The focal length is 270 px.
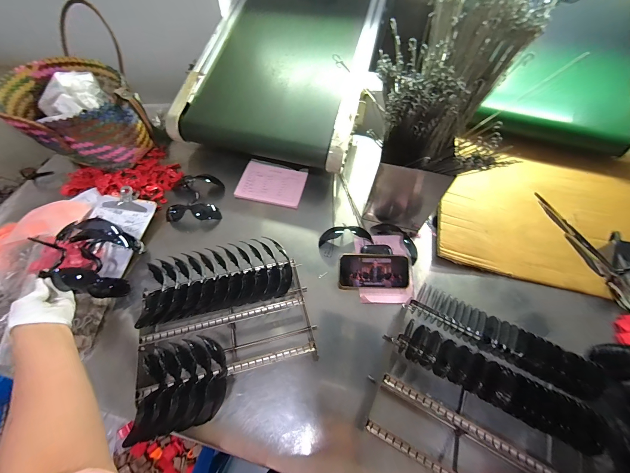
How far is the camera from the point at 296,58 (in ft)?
2.570

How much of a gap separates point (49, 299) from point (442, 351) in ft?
2.235

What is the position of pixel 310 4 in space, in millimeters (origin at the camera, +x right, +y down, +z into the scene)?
(-14, -751, 867)

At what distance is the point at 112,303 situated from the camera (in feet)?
1.899

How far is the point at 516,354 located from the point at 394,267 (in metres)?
0.256

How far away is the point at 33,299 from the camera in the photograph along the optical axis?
43.2 centimetres

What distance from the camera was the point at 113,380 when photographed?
51.9 cm

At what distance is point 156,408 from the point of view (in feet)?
1.326

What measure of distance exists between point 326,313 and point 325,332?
0.082m

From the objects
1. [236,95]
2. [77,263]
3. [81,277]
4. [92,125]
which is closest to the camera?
[81,277]

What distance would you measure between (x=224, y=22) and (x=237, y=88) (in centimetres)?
28.8

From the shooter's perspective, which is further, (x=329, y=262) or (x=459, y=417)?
(x=329, y=262)

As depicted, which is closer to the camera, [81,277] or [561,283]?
[81,277]

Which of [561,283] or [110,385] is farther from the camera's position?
[561,283]

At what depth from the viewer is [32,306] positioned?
41.9cm

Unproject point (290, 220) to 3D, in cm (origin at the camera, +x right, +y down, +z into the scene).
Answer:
(-6.7, -4.3, 72.5)

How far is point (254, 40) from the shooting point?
83.4 cm

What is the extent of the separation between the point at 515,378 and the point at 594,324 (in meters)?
0.327

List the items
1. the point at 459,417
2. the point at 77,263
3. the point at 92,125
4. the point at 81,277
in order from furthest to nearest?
the point at 92,125 > the point at 77,263 > the point at 81,277 > the point at 459,417

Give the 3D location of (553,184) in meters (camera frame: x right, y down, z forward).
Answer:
(0.673, -0.146, 0.754)

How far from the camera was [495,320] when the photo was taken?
46.7 cm

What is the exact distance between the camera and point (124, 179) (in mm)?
731

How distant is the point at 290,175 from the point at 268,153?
85 mm
